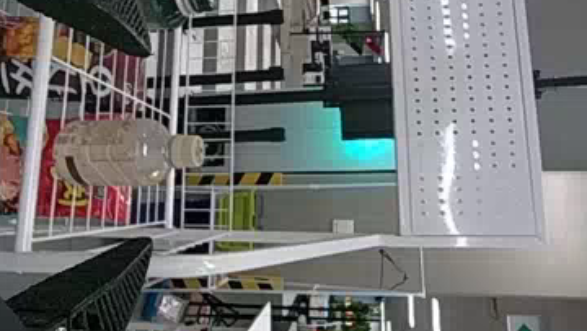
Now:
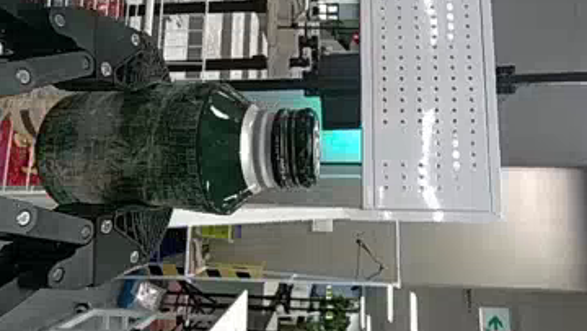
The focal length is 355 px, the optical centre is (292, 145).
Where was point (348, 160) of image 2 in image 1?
[371, 169]
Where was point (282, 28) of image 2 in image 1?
[294, 34]
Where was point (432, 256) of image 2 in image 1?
[457, 264]
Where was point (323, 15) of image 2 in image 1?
[334, 19]
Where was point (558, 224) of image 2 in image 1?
out of view
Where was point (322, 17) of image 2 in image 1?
[332, 21]
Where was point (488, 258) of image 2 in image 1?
[515, 265]
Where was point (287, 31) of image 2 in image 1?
[299, 37]
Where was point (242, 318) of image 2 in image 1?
[265, 330]
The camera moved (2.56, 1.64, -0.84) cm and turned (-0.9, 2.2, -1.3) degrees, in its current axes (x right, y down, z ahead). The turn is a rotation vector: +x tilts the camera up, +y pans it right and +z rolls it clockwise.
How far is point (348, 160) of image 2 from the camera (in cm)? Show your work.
Same point in image 1: (371, 169)
Lens distortion: small
With the camera's turn undone = (371, 169) rotated by (0.9, -2.2, 1.3) degrees = (356, 165)
Shift in x = 356 − 348 = 8 px, too small to triangulate
Depth ≈ 216.7 cm
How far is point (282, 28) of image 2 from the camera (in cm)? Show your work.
Same point in image 1: (294, 34)
Lens distortion: small
With the camera's turn undone = (294, 34) rotated by (0.9, -2.2, 1.3) degrees = (283, 28)
Shift in x = 283 − 282 = 1 px, too small to triangulate
Depth ≈ 692.1 cm
